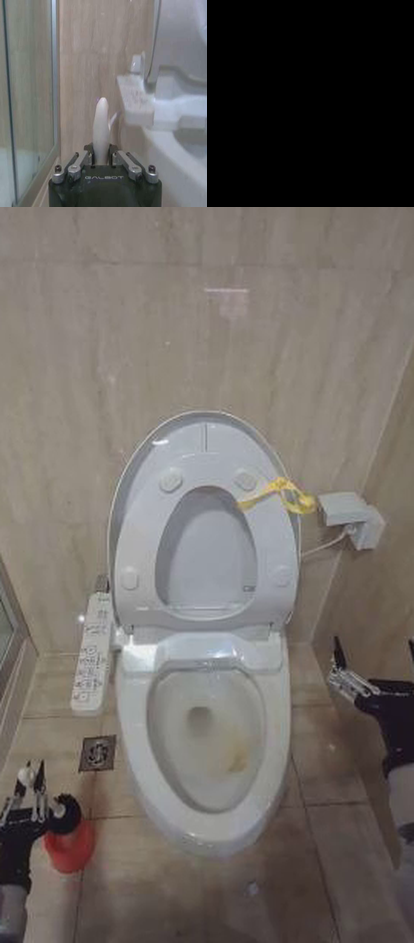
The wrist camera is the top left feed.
(1) In the actual world, the spot at (18, 20) is how far from the spot at (182, 107)?
Solution: 21.0 in
(2) distance camera the spot at (199, 89)
Solution: 15.8 in
(3) depth of the spot at (168, 79)
Solution: 15.8 in
(4) Is the spot at (4, 135) less than 40 in from the camera? Yes or no?
Solution: Yes
(5) Give me the range from the camera to the spot at (85, 62).
Solution: 28.3 in
(6) Find the depth of the spot at (182, 107).
Solution: 15.2 in
(7) the camera and the spot at (18, 20) less than 42 in apart? Yes or no?
Solution: Yes
(8) The spot at (17, 97) is how far from the camera?
Solution: 18.4 in
